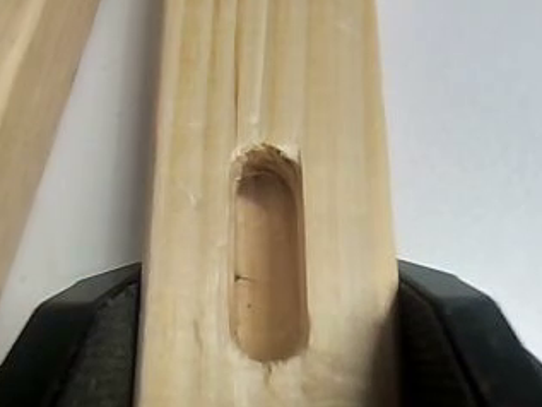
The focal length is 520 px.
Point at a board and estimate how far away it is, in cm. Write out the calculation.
Location: (269, 103)
Endpoints: (151, 205), (390, 205)
Size in the image = 390 - 151 = 239 px
True size ≈ 4.0 cm
Distance = focal length · true size / size in the image = 520 · 4.0 / 239 = 8.7 cm
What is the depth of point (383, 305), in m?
0.078
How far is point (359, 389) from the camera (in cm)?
7.3
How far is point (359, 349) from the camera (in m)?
0.075
